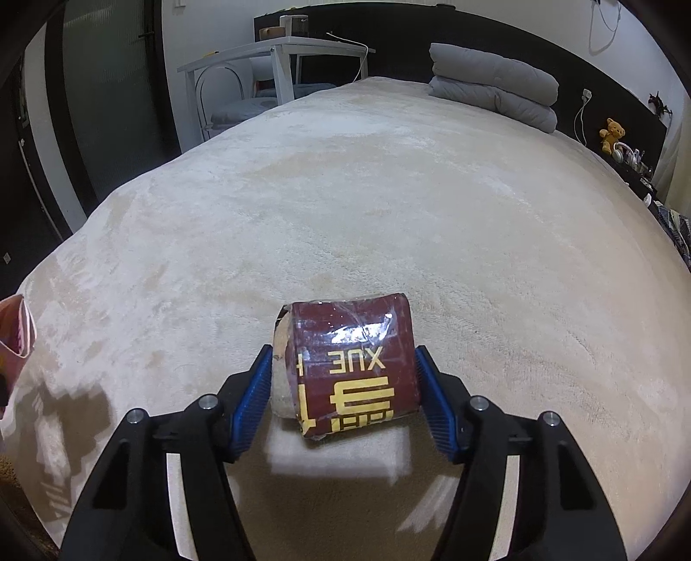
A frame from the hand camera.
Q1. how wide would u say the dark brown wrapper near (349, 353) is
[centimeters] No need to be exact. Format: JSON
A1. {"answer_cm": 5}

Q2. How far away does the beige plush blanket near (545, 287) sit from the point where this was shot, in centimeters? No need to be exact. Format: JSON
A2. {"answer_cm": 16}

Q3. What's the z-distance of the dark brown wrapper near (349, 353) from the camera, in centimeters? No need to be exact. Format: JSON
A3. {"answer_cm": 10}

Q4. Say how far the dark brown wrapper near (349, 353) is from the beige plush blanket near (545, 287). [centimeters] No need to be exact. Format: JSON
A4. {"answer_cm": 17}

